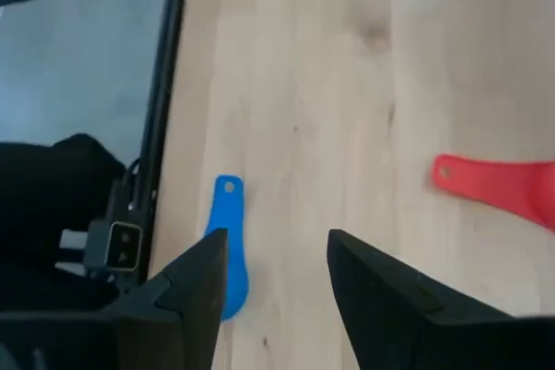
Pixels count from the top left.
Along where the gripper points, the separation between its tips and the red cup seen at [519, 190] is 146 millimeters.
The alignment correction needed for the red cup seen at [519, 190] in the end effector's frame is 198 millimeters to the right and 40 millimeters down.
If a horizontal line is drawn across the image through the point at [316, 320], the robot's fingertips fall above it.
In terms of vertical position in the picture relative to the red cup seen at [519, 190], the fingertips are further down.
